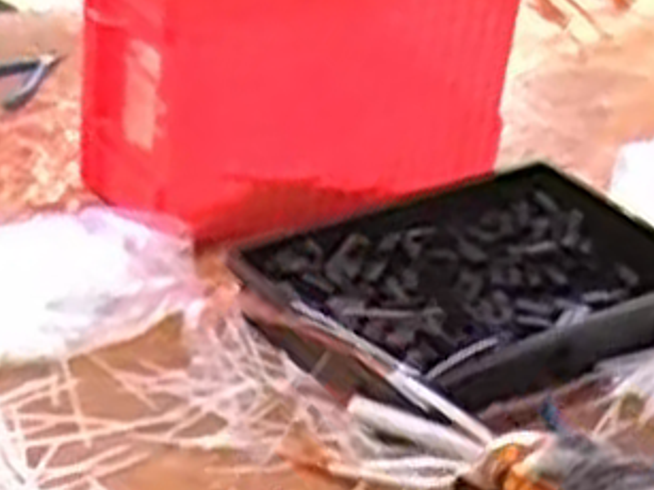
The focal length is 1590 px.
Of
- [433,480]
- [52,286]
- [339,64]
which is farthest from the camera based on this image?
[339,64]

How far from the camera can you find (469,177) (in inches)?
59.55

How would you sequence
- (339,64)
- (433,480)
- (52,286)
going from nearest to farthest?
(433,480), (52,286), (339,64)

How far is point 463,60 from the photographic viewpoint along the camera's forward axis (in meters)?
1.504

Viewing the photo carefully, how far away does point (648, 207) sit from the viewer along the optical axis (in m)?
1.443

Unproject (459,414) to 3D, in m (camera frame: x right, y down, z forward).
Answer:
(0.100, 0.128, 1.202)

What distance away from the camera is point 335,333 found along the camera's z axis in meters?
1.228

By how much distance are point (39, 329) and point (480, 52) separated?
504mm

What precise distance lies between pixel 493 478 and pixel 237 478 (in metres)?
0.192

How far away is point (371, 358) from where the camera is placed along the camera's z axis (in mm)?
1206

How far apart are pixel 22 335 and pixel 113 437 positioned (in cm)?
14.5

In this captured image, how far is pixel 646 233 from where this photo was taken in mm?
1496

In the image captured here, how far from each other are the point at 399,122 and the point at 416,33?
8.8 centimetres

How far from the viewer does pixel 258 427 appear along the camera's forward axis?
1228 millimetres

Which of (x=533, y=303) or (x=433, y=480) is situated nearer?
(x=433, y=480)

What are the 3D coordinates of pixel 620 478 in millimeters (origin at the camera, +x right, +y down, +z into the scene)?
(188, 150, 1021)

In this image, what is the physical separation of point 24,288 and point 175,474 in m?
0.236

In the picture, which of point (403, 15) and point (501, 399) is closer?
point (501, 399)

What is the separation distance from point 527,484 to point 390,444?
0.153 meters

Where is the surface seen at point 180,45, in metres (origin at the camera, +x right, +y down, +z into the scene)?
(-0.124, -0.168, 1.341)

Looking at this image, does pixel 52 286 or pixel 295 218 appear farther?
pixel 295 218

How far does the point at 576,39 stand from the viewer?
77.18 inches

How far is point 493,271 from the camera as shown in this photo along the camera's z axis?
4.633 ft
